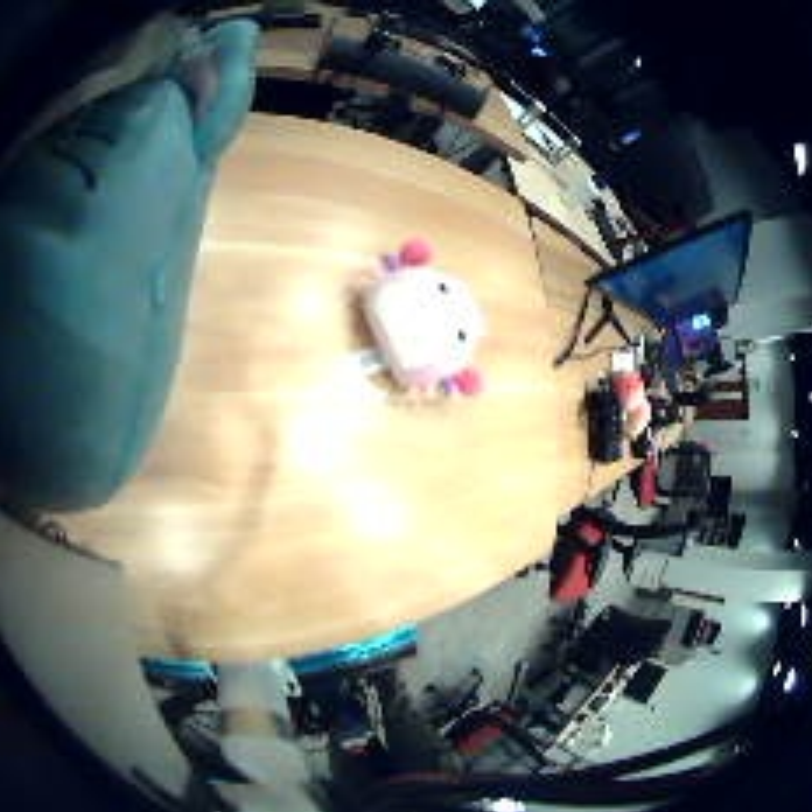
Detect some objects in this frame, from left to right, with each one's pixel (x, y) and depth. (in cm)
1. white pink plush toy: [428, 327]; 23.5 cm
2. red office chair: [579, 554]; 87.9 cm
3. white pink plush toy: [628, 386]; 61.3 cm

